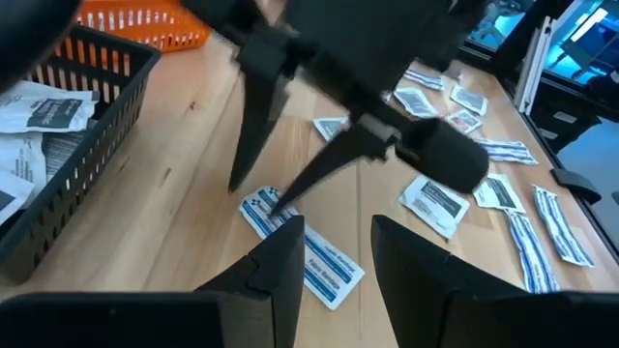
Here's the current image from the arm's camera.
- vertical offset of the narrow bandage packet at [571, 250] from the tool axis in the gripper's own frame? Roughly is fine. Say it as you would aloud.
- down eleven centimetres
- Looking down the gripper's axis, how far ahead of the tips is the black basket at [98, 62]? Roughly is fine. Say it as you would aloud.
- twelve centimetres
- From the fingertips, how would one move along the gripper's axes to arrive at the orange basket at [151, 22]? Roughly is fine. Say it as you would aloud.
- left fourteen centimetres / up nine centimetres / forward nineteen centimetres
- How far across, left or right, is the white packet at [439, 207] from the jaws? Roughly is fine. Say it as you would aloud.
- right ten centimetres
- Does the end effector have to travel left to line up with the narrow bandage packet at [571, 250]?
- no
